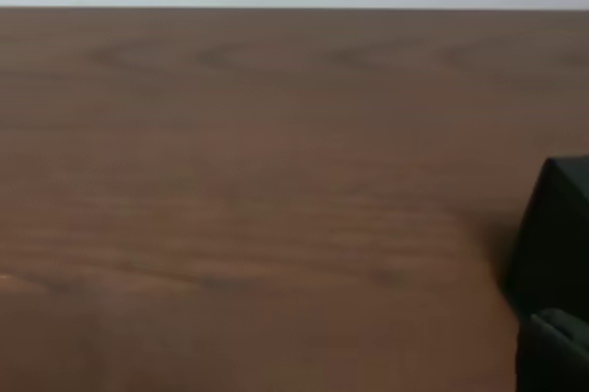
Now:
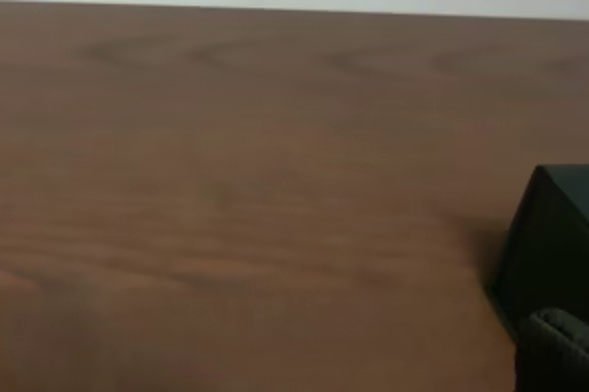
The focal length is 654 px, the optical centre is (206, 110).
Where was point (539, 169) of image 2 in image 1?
[549, 161]
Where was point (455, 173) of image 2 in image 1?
[465, 167]
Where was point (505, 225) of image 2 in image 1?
[517, 218]
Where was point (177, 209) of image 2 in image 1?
[186, 210]
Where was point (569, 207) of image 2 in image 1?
[580, 198]
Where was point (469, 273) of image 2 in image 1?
[481, 267]
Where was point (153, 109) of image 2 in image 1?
[160, 110]
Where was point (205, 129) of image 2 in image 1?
[212, 129]
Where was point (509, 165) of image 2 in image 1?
[520, 158]
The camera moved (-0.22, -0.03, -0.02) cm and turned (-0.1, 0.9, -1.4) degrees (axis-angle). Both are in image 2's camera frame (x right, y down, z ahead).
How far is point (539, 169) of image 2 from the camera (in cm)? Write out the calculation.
In image 1: (549, 161)
Lens distortion: small
Without the rotation = (549, 161) rotated by (0.1, -0.9, 1.4) degrees = (535, 168)
Parallax in x = 535 − 539 = -4 px, too small to triangulate
Depth by eye ≈ 28.6 cm
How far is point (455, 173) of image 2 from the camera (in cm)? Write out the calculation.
In image 1: (465, 167)
Lens distortion: small
Without the rotation = (465, 167) rotated by (0.1, -0.9, 1.4) degrees = (452, 172)
Parallax in x = 452 − 455 = -3 px, too small to triangulate
Depth by eye ≈ 41.7 cm
